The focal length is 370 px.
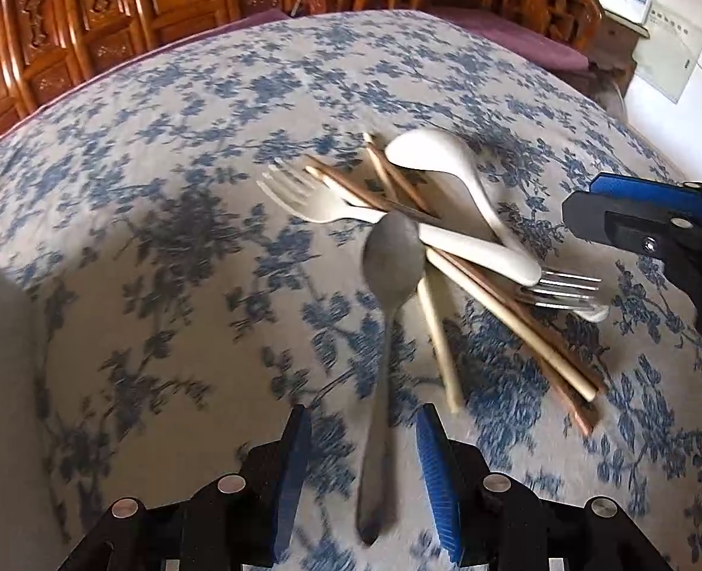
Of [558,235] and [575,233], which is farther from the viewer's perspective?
[558,235]

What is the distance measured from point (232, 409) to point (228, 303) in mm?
52

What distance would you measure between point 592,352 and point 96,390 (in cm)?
24.3

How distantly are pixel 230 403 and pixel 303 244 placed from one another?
0.288 feet

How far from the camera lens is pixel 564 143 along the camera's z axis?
10.33 inches

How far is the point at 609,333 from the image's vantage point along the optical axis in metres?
0.156

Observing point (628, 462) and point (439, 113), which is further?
point (439, 113)

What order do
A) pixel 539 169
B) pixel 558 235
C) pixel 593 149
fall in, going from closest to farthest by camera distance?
pixel 558 235 → pixel 539 169 → pixel 593 149

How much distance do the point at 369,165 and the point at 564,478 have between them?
0.206 m

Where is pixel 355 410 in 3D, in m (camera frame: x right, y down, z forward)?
(0.002, 0.049, 0.137)

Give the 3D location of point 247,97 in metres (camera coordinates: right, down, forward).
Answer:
(-0.094, -0.174, 0.294)

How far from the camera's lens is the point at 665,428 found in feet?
0.405

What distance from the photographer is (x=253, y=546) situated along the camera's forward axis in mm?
61

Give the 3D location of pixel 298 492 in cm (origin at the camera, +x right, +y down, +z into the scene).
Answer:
(-1.5, 5.6, 8.7)

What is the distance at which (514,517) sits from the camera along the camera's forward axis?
6.0 cm

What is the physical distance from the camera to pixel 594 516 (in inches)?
2.17

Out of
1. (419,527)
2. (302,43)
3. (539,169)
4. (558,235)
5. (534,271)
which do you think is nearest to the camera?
(419,527)

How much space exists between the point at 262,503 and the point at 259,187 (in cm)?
18.4

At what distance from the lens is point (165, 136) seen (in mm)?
261

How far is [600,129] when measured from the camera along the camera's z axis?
295 millimetres

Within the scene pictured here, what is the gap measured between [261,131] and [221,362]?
18.3 cm

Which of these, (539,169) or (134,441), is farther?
(539,169)

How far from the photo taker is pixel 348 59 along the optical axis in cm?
34.8
